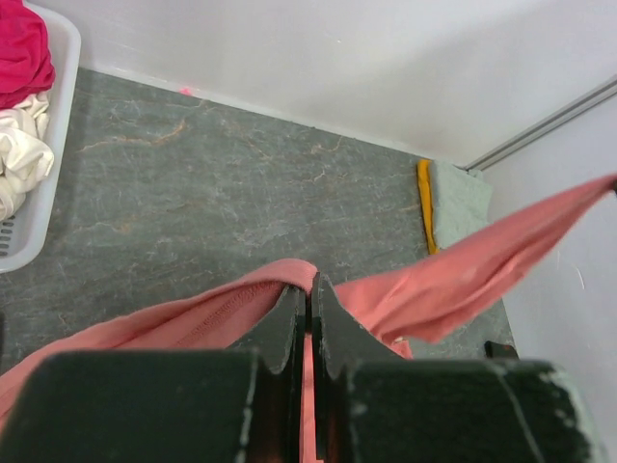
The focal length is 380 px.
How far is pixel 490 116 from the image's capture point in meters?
0.859

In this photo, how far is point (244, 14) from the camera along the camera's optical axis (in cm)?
55.2

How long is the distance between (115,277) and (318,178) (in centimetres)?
40.8

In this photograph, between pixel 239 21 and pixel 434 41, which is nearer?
pixel 239 21

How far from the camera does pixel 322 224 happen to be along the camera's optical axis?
2.351 feet

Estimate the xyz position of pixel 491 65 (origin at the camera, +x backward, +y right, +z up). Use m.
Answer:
(-0.709, 0.336, 0.318)

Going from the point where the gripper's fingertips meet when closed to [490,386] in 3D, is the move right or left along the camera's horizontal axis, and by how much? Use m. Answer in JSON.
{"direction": "right", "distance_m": 0.017}

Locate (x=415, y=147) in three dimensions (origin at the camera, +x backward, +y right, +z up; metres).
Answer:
(-0.946, 0.255, 0.216)

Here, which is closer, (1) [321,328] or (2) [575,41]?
(1) [321,328]

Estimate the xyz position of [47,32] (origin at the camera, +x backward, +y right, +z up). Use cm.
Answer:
(-47.2, -33.6, 25.4)

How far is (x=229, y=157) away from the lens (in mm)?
664

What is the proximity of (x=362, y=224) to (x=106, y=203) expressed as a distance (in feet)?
1.513

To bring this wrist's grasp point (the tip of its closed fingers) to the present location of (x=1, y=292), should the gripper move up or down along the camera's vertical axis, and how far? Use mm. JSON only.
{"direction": "down", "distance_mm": 51}

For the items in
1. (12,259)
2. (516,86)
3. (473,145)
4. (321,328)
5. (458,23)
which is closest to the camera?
(321,328)

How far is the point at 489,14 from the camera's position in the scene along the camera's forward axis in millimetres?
603

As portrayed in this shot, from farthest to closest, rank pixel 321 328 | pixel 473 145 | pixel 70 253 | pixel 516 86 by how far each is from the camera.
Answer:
pixel 473 145 → pixel 516 86 → pixel 70 253 → pixel 321 328

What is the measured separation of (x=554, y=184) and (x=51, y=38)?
0.998m

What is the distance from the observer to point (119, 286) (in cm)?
50.1

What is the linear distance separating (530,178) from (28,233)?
3.309 ft

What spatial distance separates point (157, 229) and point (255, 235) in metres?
0.155

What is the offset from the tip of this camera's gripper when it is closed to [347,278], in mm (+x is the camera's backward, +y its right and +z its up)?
(-552, 64, -65)

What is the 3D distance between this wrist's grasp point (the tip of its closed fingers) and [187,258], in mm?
454

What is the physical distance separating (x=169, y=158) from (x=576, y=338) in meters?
0.899

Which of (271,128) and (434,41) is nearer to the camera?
(434,41)

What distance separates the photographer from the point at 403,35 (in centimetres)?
62.0

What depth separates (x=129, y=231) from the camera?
53.4 centimetres

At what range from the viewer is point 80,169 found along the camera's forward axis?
1.735ft
